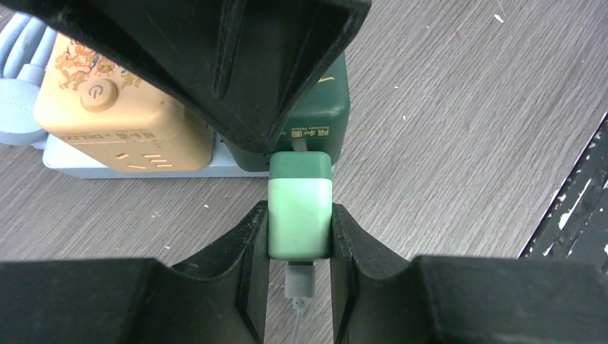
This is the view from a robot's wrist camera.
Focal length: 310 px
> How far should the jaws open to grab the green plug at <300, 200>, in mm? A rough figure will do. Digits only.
25
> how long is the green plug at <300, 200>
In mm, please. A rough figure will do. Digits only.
42
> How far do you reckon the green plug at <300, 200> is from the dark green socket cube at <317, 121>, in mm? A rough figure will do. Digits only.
31
